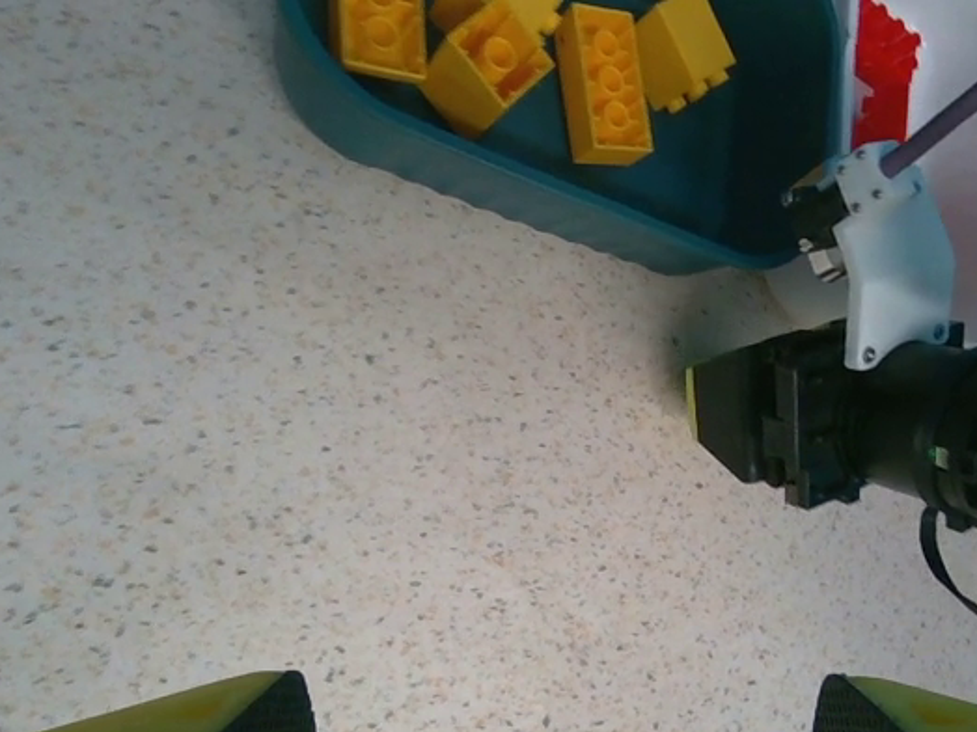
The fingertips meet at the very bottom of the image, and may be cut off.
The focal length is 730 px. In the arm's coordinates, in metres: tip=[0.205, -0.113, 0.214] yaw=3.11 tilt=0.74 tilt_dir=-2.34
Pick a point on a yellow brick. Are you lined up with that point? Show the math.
Yellow brick: pixel (597, 38)
Going straight down, the gripper lands at: (277, 563)
Error right in the image ≈ 0.125 m
Error up in the image ≈ 0.228 m
Image right, in the arm's axes = (cos(yaw), sin(yaw)) = (cos(3.11), sin(3.11)) = (-1.000, 0.032)
Image up, in the arm's axes = (-sin(yaw), cos(yaw)) = (-0.032, -1.000)
Move = error right × image right + error up × image up = 0.125 × (-1.000, 0.032) + 0.228 × (-0.032, -1.000) = (-0.132, -0.224) m
Target = tip + move = (0.205, -0.113) + (-0.132, -0.224) = (0.073, -0.337) m
Length of the move = √((-0.132)² + (-0.224)²) = 0.260 m
Lined up (within 0.02 m)? 0.260 ≥ 0.02, so no
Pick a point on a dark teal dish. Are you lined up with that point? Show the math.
Dark teal dish: pixel (692, 209)
Going straight down, the gripper lands at: (277, 563)
Error right in the image ≈ 0.195 m
Error up in the image ≈ 0.170 m
Image right, in the arm's axes = (cos(yaw), sin(yaw)) = (cos(3.11), sin(3.11)) = (-1.000, 0.032)
Image up, in the arm's axes = (-sin(yaw), cos(yaw)) = (-0.032, -1.000)
Move = error right × image right + error up × image up = 0.195 × (-1.000, 0.032) + 0.170 × (-0.032, -1.000) = (-0.200, -0.164) m
Target = tip + move = (0.205, -0.113) + (-0.200, -0.164) = (0.005, -0.277) m
Length of the move = √((-0.200)² + (-0.164)²) = 0.259 m
Lined up (within 0.02 m)? 0.259 ≥ 0.02, so no
